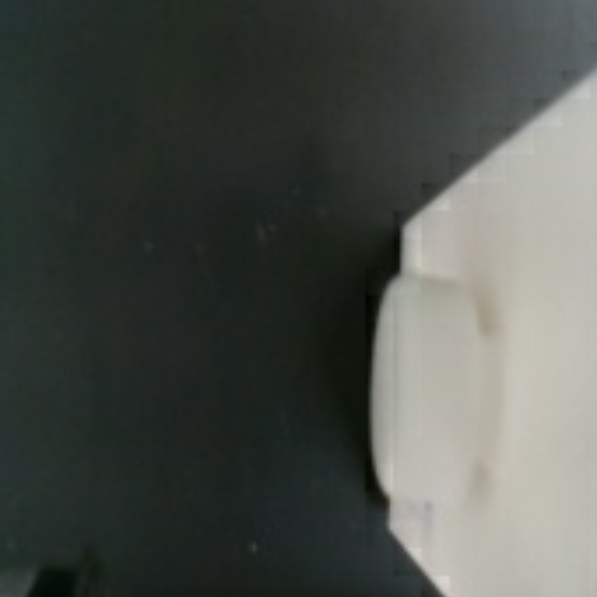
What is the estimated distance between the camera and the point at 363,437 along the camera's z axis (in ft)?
0.453

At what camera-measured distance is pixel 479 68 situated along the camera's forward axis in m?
0.139

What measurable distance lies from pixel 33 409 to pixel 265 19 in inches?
3.02

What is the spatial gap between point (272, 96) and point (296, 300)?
0.029 meters

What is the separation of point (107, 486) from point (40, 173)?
45 mm

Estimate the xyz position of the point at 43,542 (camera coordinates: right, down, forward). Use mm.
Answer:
(-61, 33, 135)

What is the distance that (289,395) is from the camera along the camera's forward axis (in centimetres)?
13.7

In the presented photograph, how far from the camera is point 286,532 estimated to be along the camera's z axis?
0.450 feet

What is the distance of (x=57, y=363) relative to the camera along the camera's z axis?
0.135 metres

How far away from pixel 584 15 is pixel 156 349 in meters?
0.117

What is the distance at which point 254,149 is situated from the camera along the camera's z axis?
137mm

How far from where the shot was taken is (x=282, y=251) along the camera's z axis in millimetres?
137

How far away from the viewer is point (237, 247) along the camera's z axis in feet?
0.449

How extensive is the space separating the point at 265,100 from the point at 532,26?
68 mm

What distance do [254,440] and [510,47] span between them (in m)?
0.085

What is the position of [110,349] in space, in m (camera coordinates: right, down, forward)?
(-0.045, 0.007, 0.136)

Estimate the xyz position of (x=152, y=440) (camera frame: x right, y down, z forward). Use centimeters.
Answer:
(-3.5, 2.0, 13.6)

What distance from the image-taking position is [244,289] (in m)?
0.137
